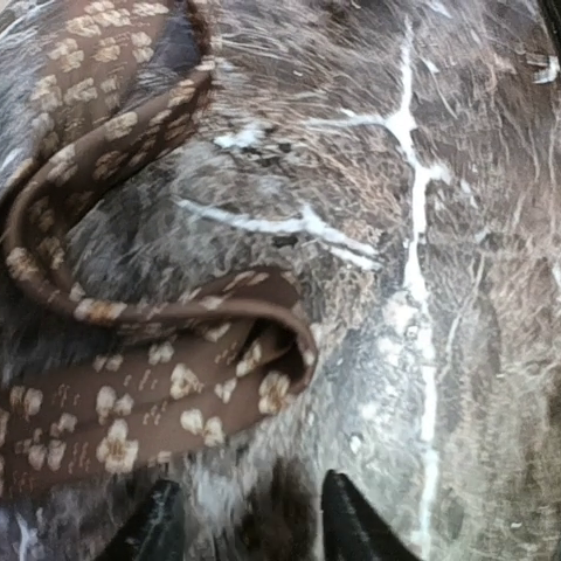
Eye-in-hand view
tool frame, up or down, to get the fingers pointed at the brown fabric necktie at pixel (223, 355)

up

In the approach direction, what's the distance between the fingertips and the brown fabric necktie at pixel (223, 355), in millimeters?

32

